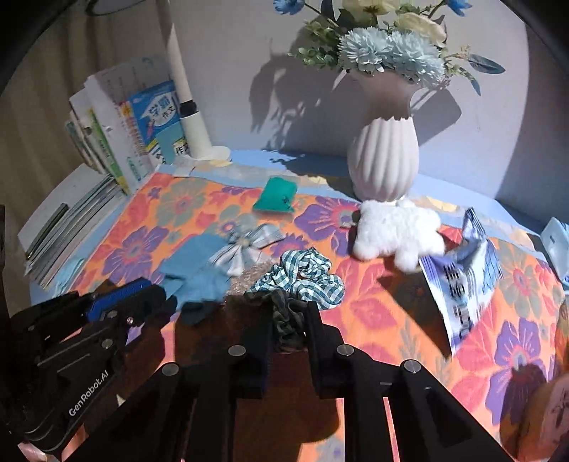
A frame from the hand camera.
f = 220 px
Input: Kindly provide the distance between pixel <148, 205> and pixel <222, 111>. Use centimeters. No need to be exact.
Output: 25
Input: Find the distance between pixel <222, 111> and the camera. Use centimeters. No need to be exact.
Output: 38
Input: Estimate the camera's range to pixel <104, 276>. Use centimeters. No need to be exact.
Output: 23
Input: depth from camera for pixel <388, 153>
Use centimeters. No need to be exact.
Output: 20
Input: What's the depth to pixel <148, 205> in centimeters? No need to be exact.
Output: 31
Input: Let me know the depth of pixel <194, 146>. Use centimeters. No need to be exact.
Output: 40
Input: How far away from the viewer does pixel <136, 368> sit in centimeters? No need to be exact.
Output: 15
Input: does the camera sit more than 30 cm from pixel <265, 240>
Output: no
